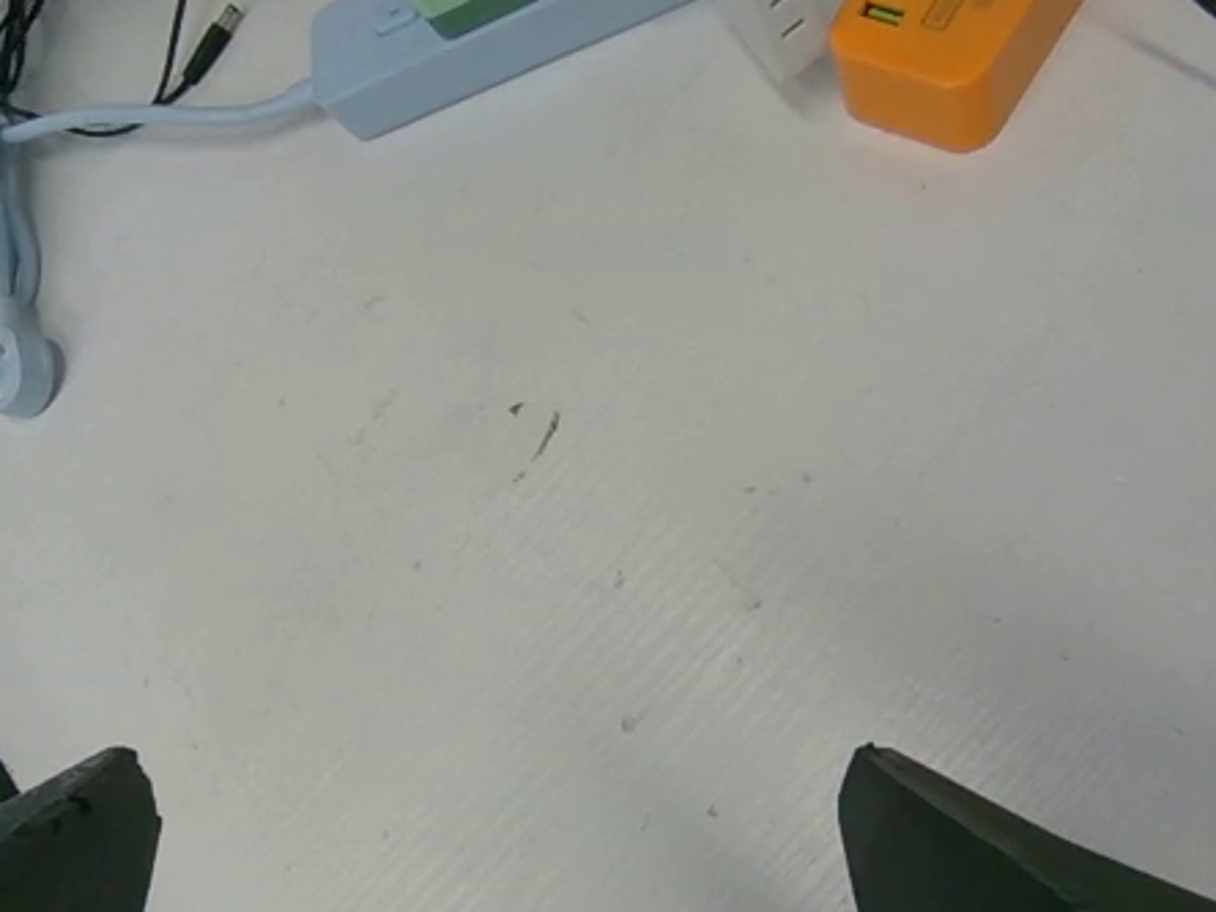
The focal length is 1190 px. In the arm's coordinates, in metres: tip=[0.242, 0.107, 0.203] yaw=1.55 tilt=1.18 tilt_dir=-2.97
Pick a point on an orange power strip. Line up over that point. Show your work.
Orange power strip: at (948, 31)
Where the gripper would land: (813, 861)
Gap right in the image ~ 0.058 m
Gap up in the image ~ 0.209 m
Image right, in the arm's axes = (cos(yaw), sin(yaw)) = (cos(1.55), sin(1.55)) = (0.021, 1.000)
Image up, in the arm's axes = (-sin(yaw), cos(yaw)) = (-1.000, 0.021)
Move = gap right * image right + gap up * image up = 0.058 * (0.021, 1.000) + 0.209 * (-1.000, 0.021) = (-0.208, 0.062) m
New position = tip + move = (0.242, 0.107) + (-0.208, 0.062) = (0.034, 0.169) m
Length of the move = sqrt((-0.208)**2 + 0.062**2) = 0.217 m
Lined up before moving (within 0.02 m)? 0.217 >= 0.02, so no
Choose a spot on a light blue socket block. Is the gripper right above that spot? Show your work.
Light blue socket block: at (401, 72)
Where the gripper would land: (813, 861)
Gap right in the image ~ -0.116 m
Gap up in the image ~ 0.268 m
Image right, in the arm's axes = (cos(yaw), sin(yaw)) = (cos(1.55), sin(1.55)) = (0.021, 1.000)
Image up, in the arm's axes = (-sin(yaw), cos(yaw)) = (-1.000, 0.021)
Move = gap right * image right + gap up * image up = -0.116 * (0.021, 1.000) + 0.268 * (-1.000, 0.021) = (-0.270, -0.110) m
New position = tip + move = (0.242, 0.107) + (-0.270, -0.110) = (-0.028, -0.003) m
Length of the move = sqrt((-0.270)**2 + (-0.110)**2) = 0.292 m
Lined up (within 0.02 m)? 0.292 >= 0.02, so no
